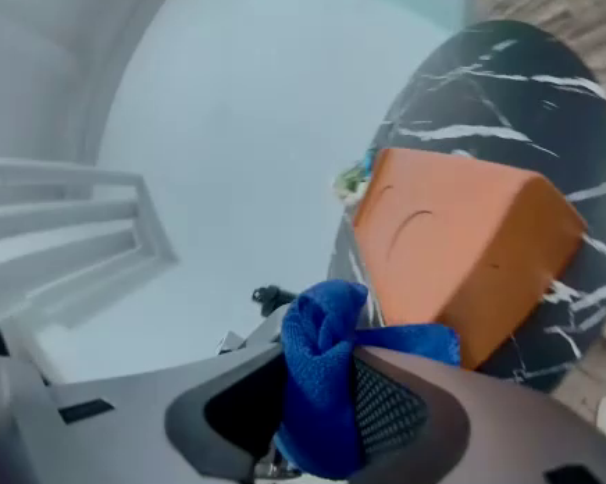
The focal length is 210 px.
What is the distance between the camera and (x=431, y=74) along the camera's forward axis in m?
0.33

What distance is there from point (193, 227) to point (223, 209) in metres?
0.26

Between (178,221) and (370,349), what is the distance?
150.1 centimetres

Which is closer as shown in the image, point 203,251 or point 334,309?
point 334,309

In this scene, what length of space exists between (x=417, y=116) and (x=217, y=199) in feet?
3.78

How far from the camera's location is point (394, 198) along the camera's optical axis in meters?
0.23

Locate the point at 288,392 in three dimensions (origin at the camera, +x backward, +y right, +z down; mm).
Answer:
(-93, -9, 76)

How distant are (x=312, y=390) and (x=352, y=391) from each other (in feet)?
0.07

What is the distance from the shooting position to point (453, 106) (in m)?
0.24

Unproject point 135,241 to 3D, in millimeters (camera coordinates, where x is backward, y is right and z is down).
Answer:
(-1394, -1279, -9)

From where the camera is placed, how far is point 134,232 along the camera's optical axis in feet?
4.52

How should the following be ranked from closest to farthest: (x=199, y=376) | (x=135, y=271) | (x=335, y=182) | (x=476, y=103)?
1. (x=199, y=376)
2. (x=476, y=103)
3. (x=335, y=182)
4. (x=135, y=271)

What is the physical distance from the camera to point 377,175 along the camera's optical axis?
0.30 meters

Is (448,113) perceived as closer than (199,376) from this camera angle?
No

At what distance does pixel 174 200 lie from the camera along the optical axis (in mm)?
1276

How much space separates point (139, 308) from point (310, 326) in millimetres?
1102

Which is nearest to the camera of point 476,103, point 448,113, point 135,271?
point 476,103

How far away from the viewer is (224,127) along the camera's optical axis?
1.11 metres

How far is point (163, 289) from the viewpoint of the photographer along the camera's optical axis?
104.2cm

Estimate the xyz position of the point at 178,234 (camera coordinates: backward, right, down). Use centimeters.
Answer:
(-133.3, -84.6, -5.3)

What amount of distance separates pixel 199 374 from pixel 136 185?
1728mm

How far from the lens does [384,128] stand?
0.58 metres

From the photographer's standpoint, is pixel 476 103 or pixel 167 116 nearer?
pixel 476 103
